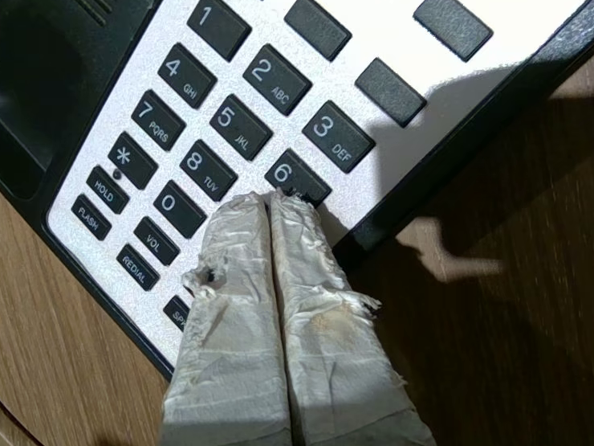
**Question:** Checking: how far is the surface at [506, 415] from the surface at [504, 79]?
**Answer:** roughly 10.7 cm

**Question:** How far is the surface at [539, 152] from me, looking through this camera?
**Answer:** roughly 15.4 cm

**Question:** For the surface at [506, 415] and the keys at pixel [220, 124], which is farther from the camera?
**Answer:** the surface at [506, 415]

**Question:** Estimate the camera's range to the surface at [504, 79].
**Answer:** roughly 11.0 cm

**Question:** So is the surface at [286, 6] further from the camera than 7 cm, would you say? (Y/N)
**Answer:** Y

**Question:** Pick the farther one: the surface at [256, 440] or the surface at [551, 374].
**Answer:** the surface at [551, 374]

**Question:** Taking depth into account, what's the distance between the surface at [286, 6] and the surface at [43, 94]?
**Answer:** roughly 9.3 cm

